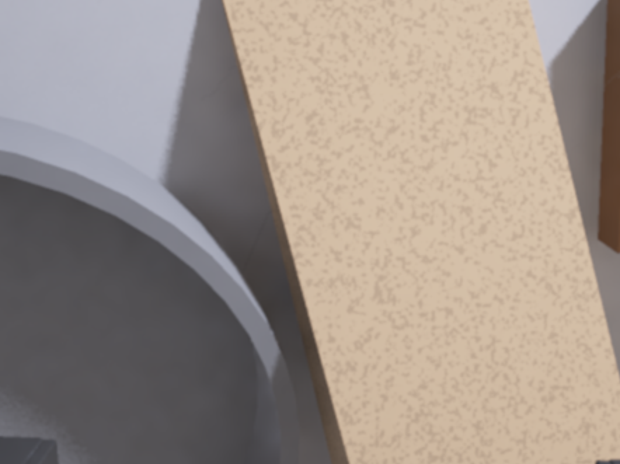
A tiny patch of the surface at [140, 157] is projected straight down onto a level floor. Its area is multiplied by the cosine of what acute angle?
about 0°

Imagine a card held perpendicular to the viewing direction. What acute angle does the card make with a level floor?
about 27°

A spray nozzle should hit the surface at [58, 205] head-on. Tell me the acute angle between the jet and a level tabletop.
about 90°

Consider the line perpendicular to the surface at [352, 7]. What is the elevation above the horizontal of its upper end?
about 67°

